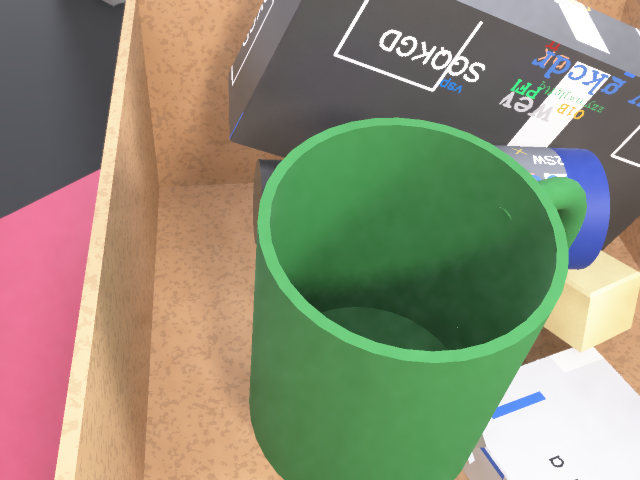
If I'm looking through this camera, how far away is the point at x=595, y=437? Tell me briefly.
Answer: Somewhere near 12.2 inches.
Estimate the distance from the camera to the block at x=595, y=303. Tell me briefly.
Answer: It's 13.0 inches away.
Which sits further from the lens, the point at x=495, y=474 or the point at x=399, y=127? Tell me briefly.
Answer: The point at x=495, y=474 is further.
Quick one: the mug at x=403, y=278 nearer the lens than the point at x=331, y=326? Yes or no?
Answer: no
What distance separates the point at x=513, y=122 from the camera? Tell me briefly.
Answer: Estimated at 12.5 inches.
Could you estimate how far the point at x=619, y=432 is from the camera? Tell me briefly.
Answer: 12.3 inches or so.
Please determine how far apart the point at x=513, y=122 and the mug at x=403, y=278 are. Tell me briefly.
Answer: They're about 3.3 inches apart.
